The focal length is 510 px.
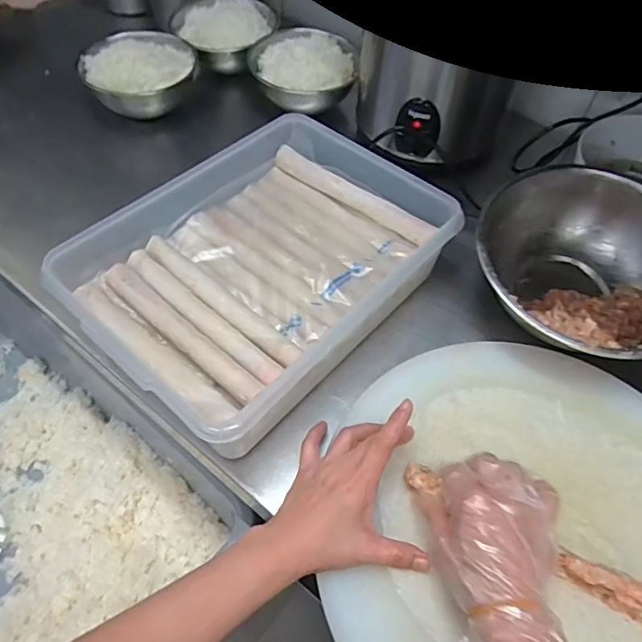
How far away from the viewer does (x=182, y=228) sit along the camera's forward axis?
1.880ft

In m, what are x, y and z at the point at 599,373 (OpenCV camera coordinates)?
(0.285, 0.054, 0.523)

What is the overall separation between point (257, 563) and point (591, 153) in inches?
26.28

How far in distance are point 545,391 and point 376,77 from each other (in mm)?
451

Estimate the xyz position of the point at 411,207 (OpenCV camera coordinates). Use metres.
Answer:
(0.100, -0.125, 0.564)

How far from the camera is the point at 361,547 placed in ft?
1.302

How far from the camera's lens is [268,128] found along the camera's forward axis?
607mm

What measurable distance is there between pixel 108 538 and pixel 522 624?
0.511 meters

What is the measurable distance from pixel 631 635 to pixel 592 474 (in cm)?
12.5

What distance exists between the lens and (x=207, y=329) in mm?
482

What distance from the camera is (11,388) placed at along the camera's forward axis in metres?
0.793

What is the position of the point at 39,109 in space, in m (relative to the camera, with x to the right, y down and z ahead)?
(-0.423, -0.318, 0.768)

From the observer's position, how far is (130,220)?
521 mm

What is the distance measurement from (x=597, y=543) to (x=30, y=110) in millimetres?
894

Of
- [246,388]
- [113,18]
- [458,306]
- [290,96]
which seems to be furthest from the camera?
[113,18]

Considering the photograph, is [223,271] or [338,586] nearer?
[338,586]

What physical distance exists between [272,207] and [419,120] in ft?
0.717

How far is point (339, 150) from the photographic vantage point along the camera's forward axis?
2.029 feet

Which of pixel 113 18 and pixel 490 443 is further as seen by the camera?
pixel 113 18

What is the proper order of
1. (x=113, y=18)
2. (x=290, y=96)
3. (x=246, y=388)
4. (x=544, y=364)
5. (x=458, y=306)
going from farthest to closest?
(x=113, y=18) > (x=290, y=96) > (x=458, y=306) > (x=544, y=364) > (x=246, y=388)

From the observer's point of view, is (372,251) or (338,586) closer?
(338,586)

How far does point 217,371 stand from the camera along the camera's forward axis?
0.459 m

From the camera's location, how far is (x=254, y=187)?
625mm
